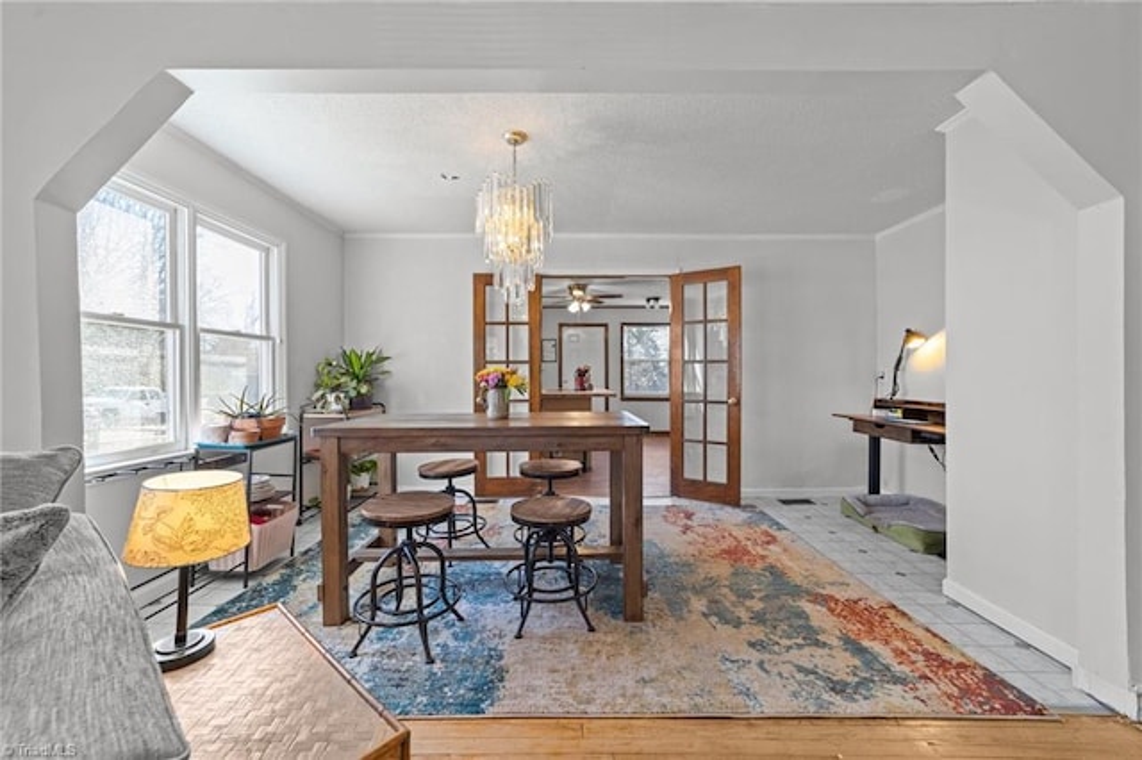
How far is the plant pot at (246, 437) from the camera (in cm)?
279.7
